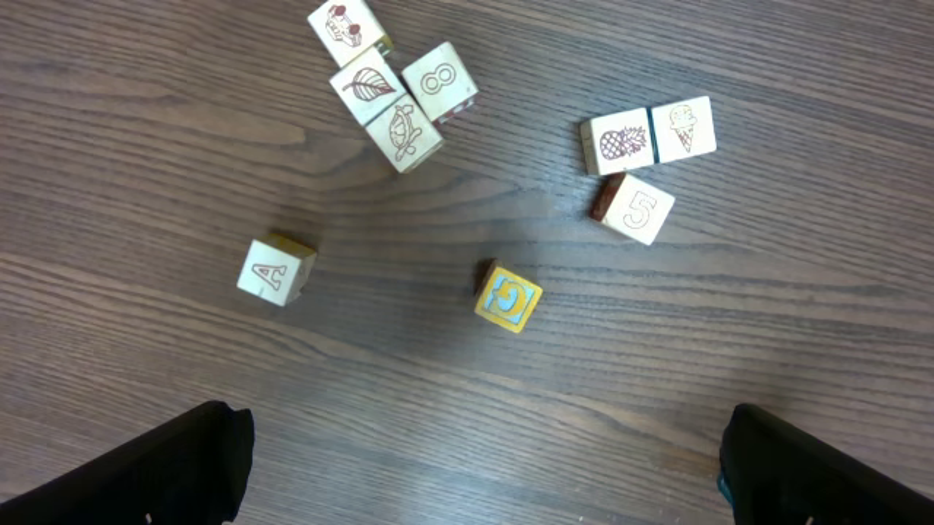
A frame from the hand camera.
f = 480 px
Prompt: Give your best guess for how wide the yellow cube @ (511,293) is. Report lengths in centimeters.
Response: 3.1 cm.

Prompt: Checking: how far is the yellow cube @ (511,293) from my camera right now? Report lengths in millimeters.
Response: 265 mm.

